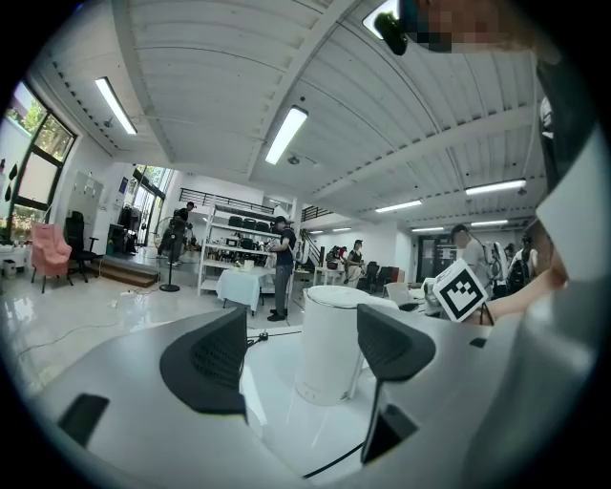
What's the camera depth reading for the spot at 432,219, in m? Digits only.

4.09

What's the camera depth reading for the spot at 208,148, in m? Digits only.

2.25

What's the camera depth reading for the spot at 350,207, in m? Digits only.

4.71

What's the camera depth reading for the spot at 366,151, in m? Digits only.

2.06

What's the camera depth reading for the spot at 361,126, in m? Digits only.

1.59

What's the camera depth reading for the spot at 337,244, in m? Digits only.

6.09

